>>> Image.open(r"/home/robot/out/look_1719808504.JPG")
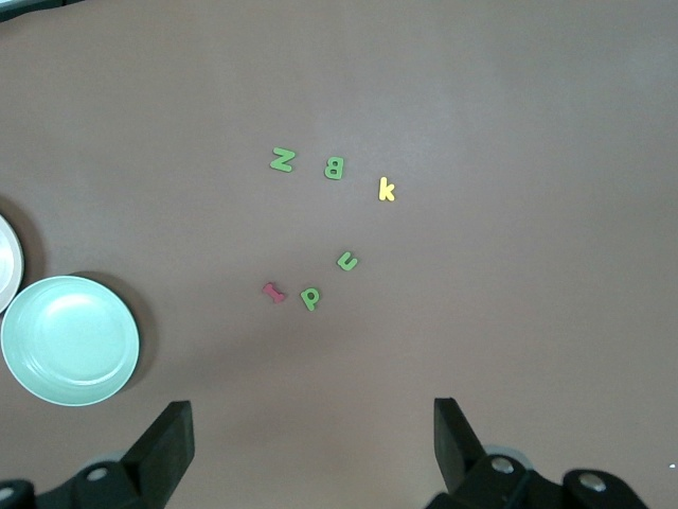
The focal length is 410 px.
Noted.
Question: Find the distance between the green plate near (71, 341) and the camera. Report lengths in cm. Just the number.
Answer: 62.0

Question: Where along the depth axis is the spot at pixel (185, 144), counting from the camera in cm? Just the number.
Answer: 59.3

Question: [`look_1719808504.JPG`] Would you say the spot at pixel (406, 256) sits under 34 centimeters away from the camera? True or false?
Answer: false

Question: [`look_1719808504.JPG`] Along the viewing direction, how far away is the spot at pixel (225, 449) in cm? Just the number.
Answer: 65.5

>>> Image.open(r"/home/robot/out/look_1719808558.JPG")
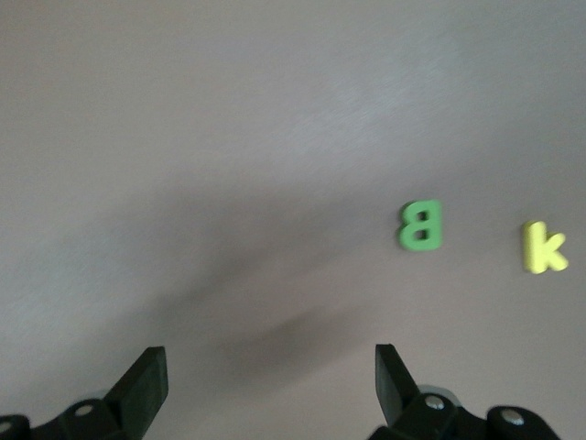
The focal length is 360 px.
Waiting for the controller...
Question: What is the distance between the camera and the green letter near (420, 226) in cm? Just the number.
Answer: 22.1

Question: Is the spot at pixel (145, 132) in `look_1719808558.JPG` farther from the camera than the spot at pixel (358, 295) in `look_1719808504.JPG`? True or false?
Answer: false

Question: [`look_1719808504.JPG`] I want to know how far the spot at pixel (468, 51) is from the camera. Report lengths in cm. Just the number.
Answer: 58.7

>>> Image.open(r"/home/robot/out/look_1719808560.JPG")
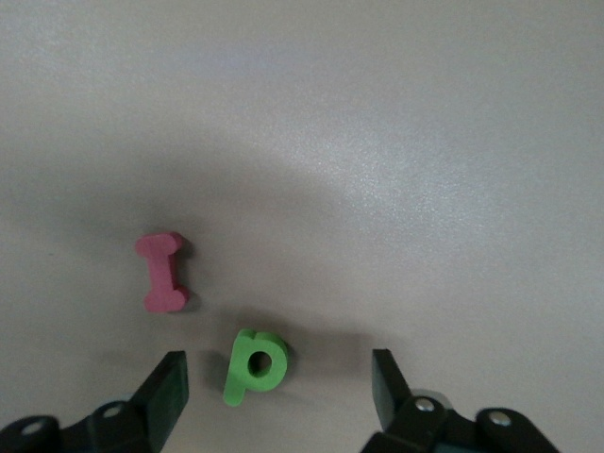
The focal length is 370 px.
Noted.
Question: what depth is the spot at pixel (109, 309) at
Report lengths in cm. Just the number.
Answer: 15.6

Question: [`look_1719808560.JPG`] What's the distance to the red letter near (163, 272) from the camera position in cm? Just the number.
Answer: 14.7

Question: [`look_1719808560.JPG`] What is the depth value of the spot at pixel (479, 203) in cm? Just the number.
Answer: 15.8

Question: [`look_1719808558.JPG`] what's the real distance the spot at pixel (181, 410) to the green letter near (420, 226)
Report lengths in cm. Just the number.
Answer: 20.1

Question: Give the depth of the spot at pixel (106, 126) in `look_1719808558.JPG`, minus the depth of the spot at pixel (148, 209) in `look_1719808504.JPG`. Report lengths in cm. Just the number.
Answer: -38.7

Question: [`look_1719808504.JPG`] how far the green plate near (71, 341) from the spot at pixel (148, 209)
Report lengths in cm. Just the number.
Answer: 23.8

